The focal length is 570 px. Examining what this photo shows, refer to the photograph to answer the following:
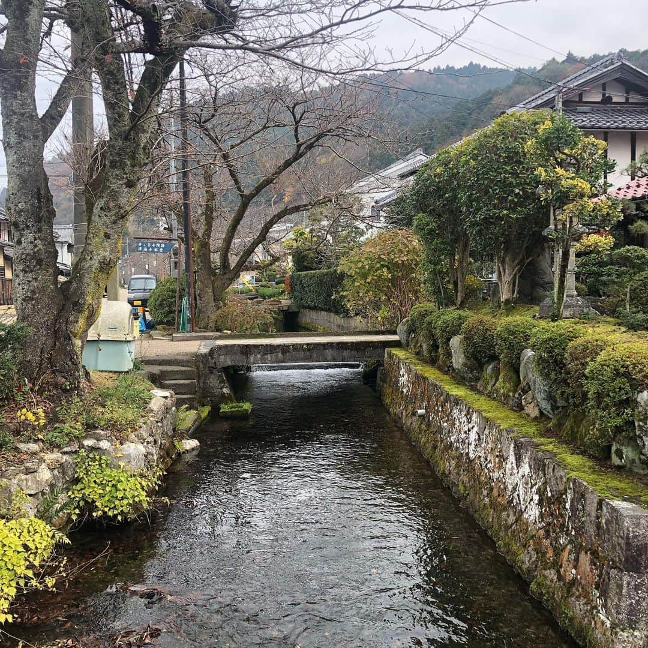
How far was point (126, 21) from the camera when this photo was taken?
812 centimetres

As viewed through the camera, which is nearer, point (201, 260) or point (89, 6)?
point (89, 6)

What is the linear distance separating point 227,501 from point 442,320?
531cm

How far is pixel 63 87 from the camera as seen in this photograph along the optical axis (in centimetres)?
843

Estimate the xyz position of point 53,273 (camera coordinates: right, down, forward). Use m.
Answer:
(-3.57, -0.66, 7.52)

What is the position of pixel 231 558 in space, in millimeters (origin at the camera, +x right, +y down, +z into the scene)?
(-977, 2468, 5992)

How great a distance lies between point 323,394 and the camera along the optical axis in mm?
15023

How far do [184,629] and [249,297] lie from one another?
2753cm

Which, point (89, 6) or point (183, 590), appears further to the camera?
point (89, 6)

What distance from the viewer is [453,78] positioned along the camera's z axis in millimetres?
47594

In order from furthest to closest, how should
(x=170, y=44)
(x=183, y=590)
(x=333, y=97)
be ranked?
(x=333, y=97), (x=170, y=44), (x=183, y=590)

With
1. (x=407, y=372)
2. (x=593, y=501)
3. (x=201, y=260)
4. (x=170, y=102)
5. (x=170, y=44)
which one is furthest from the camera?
(x=201, y=260)

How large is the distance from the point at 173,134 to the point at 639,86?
16.7m

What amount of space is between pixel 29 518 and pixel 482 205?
29.8 feet

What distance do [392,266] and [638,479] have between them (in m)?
13.0

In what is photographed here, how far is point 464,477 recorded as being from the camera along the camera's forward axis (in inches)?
298

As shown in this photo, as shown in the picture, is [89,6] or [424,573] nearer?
[424,573]

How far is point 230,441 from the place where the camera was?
420 inches

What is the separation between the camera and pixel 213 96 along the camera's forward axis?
30.9 feet

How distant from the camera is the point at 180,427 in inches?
407

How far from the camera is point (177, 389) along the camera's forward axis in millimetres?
12031

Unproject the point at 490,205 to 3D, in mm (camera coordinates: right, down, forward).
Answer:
(3176, -2261, 10852)

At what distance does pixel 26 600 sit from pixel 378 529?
3685mm
